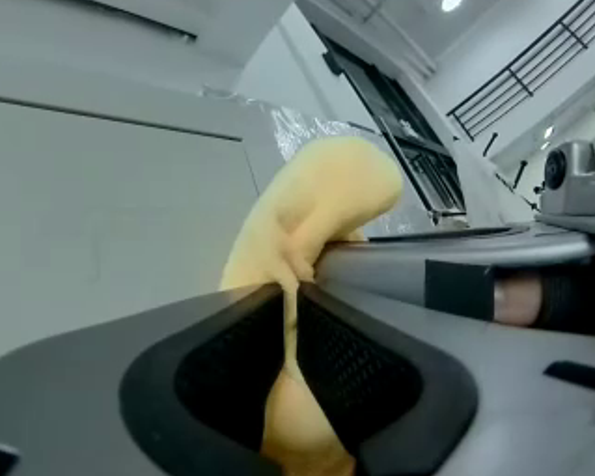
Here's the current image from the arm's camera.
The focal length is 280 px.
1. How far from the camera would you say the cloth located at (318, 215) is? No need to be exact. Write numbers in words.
Eleven centimetres
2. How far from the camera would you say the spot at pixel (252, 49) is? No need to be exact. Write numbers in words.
Ninety-four centimetres
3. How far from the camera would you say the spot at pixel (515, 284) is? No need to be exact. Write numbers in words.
Eight centimetres
